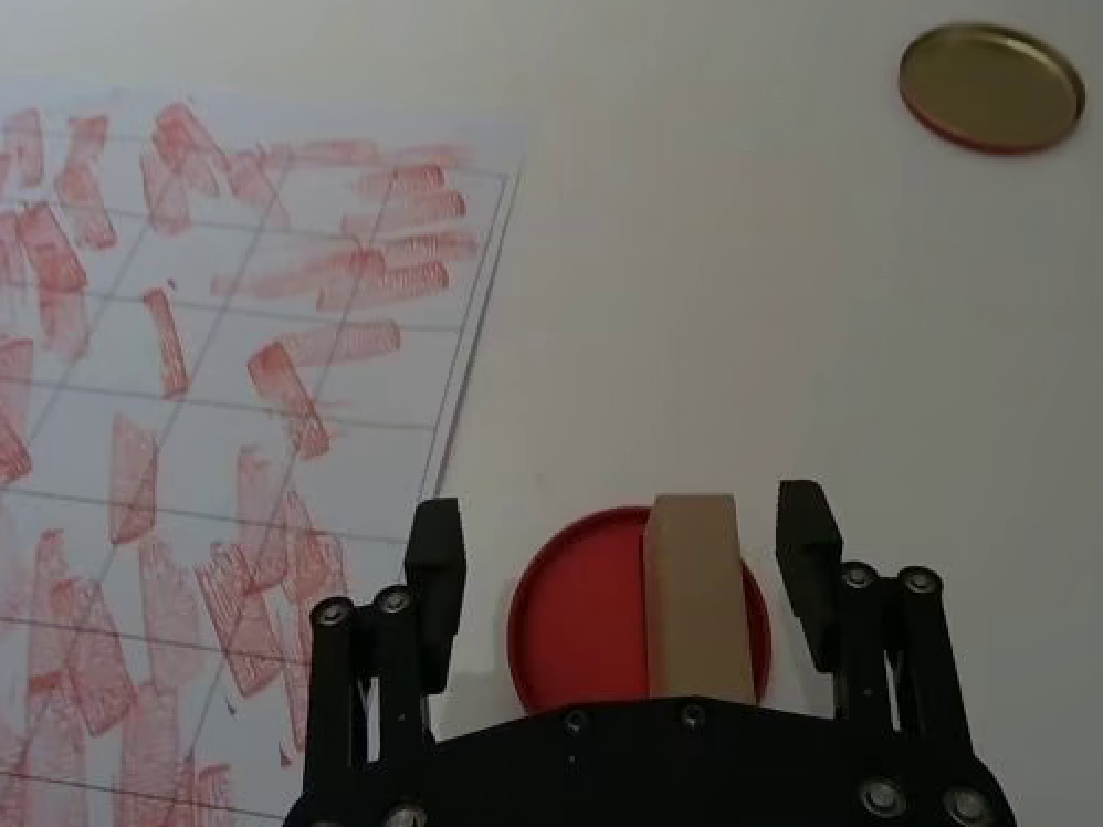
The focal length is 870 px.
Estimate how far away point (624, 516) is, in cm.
23.3
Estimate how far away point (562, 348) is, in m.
0.267
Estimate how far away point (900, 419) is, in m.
0.255
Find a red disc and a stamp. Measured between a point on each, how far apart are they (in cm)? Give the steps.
Red disc: at (584, 609), depth: about 22.1 cm
Stamp: at (692, 593), depth: about 19.3 cm
Offset across the image: about 2.8 cm
Depth offset = 22.1 - 19.3 = 2.8 cm
Straight-line distance = sqrt(offset across the image^2 + depth offset^2) = sqrt(2.8^2 + 2.8^2) = 4.0 cm
